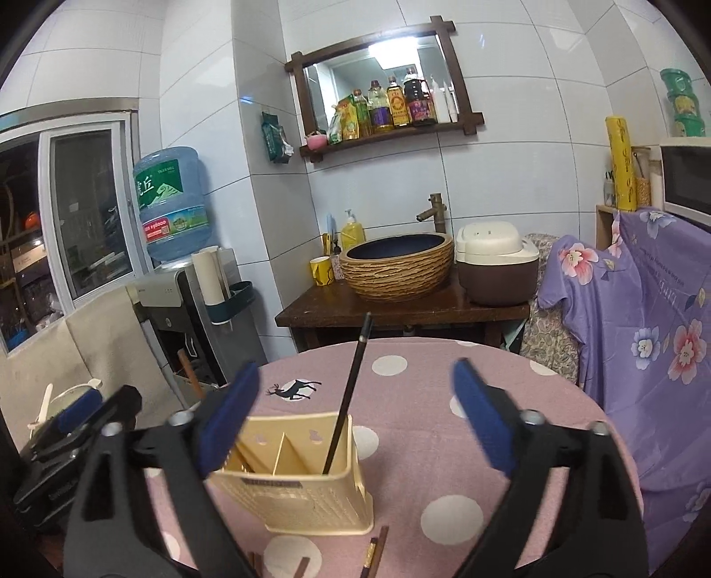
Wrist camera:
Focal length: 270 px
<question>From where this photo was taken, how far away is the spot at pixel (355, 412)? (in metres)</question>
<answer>0.422 m</answer>
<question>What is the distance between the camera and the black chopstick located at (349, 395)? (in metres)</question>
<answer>0.216 m</answer>
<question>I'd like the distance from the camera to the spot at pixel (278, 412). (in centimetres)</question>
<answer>44.6 cm</answer>
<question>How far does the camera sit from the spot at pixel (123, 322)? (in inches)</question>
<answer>29.3 in</answer>
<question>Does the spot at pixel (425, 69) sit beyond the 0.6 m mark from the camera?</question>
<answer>Yes</answer>
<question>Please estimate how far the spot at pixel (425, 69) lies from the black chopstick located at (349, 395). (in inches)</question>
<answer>47.4 in</answer>
